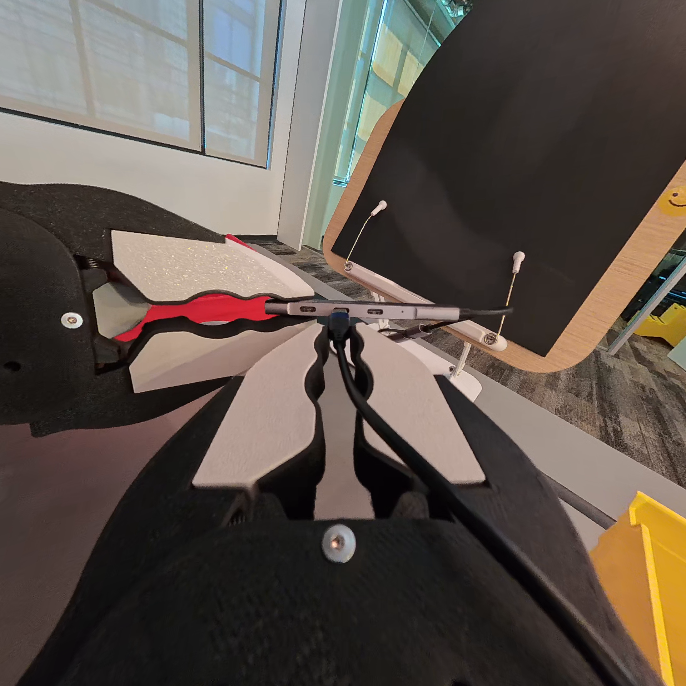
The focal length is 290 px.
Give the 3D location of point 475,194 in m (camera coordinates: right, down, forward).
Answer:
(0.147, -0.166, 0.320)

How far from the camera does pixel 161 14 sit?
2.027m

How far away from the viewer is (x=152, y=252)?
0.373 ft

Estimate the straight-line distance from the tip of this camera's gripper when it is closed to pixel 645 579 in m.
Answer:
0.222

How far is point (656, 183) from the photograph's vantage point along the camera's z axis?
24.9cm

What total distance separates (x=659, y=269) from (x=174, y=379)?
6.819 metres

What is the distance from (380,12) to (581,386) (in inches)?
175.92

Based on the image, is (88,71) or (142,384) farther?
(88,71)

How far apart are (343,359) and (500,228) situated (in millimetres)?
281

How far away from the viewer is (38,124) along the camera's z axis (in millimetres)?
1811

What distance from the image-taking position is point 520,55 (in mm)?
326

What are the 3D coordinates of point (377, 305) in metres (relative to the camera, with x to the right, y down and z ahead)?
(0.019, -0.020, 0.153)

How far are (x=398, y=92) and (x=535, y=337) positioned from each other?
5220 millimetres

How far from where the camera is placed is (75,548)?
0.188 meters

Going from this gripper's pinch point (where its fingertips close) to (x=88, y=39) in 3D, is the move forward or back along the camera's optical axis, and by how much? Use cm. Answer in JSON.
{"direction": "forward", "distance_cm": 169.8}

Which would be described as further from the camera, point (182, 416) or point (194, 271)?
point (182, 416)

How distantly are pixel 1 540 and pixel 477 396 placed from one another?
501 mm

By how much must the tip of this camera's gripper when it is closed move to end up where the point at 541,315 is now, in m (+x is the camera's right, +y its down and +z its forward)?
(0.196, -0.021, 0.137)

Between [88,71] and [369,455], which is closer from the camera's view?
[369,455]

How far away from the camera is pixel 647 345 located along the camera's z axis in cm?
363.8

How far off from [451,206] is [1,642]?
1.548 feet

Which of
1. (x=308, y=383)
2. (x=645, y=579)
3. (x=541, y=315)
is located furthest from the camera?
(x=541, y=315)

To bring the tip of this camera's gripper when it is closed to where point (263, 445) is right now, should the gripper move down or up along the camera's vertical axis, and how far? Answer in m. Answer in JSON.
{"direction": "down", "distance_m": 0.032}

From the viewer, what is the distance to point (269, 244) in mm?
3402

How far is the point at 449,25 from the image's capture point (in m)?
3.851

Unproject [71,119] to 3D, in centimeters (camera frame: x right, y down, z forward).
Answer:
(-183.3, -151.1, 194.6)

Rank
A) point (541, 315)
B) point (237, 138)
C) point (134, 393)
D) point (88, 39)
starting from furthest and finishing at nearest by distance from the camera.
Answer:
1. point (237, 138)
2. point (88, 39)
3. point (541, 315)
4. point (134, 393)
